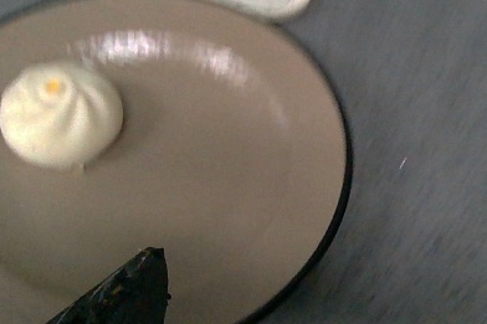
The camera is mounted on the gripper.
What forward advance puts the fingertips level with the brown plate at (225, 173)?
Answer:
around 6.2 in
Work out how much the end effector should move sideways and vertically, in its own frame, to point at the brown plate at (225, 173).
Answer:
left 2.4 in, down 3.0 in
